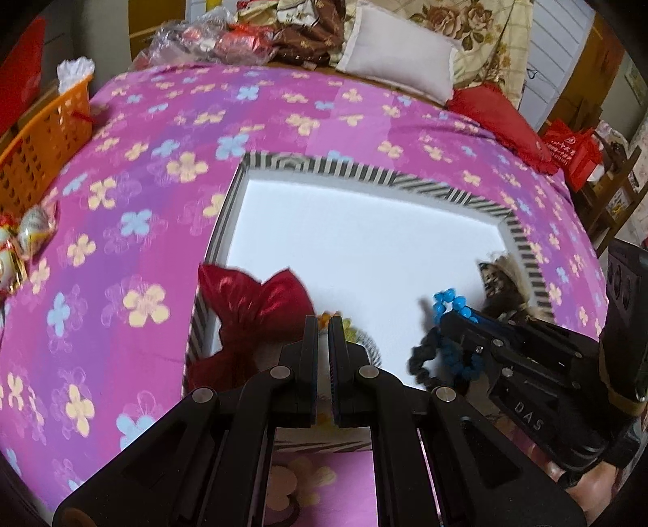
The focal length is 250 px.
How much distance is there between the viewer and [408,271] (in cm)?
21.1

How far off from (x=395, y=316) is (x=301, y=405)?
13.6 cm

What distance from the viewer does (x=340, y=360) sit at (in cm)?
8.5

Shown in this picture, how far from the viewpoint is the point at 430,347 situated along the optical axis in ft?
0.550

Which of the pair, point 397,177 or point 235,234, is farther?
point 397,177

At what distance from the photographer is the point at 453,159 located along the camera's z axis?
0.353 meters

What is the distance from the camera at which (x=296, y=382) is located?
7.7 cm

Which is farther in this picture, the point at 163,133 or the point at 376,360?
the point at 163,133

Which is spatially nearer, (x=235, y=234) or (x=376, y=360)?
(x=376, y=360)

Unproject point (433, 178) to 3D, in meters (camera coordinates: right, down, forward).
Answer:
(0.155, -0.119, 0.305)

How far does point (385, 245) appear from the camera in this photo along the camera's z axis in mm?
220

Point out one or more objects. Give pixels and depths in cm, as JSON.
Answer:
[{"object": "bed", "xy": [122, 260], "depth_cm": 17.0}, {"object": "red bow", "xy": [259, 304], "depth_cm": 15.3}]

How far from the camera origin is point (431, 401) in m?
0.065

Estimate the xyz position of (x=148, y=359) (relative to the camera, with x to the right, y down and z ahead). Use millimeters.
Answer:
(-123, 67, 138)

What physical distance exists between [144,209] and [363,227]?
0.714 ft

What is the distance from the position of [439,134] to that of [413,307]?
37.1cm

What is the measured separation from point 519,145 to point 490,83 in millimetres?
393

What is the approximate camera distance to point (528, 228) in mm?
307
